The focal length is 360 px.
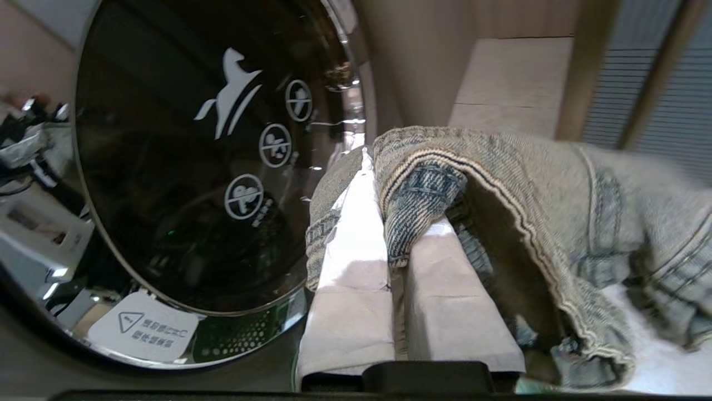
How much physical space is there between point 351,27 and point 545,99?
2.297 ft

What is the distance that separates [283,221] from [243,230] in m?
0.070

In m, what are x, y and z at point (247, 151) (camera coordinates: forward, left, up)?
(0.415, 0.122, 0.059)

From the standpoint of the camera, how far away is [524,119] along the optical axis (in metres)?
1.004

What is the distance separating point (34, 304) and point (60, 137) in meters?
0.119

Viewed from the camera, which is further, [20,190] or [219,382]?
[219,382]

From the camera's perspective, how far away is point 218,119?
37.4cm

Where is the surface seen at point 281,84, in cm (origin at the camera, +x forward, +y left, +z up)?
(45.3, 9.0, 14.8)

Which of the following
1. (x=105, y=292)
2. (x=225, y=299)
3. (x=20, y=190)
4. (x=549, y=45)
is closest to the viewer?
(x=20, y=190)

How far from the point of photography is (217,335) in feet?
1.340

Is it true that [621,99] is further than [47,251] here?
Yes

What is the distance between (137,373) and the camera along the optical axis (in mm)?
339

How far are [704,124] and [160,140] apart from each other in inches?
30.01

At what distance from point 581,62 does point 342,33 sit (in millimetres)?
349

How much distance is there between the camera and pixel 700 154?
607mm

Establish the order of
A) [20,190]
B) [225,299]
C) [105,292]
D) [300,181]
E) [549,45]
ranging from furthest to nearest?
[549,45]
[300,181]
[225,299]
[105,292]
[20,190]

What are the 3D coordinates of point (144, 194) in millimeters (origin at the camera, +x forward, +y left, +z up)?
(314, 182, 8)

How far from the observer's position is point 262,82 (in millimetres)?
424

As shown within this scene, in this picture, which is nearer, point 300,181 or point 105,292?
point 105,292

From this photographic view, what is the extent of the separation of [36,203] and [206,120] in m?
0.159

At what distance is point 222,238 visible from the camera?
40.2 cm

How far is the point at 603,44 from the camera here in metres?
0.480

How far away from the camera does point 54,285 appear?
26.4 centimetres
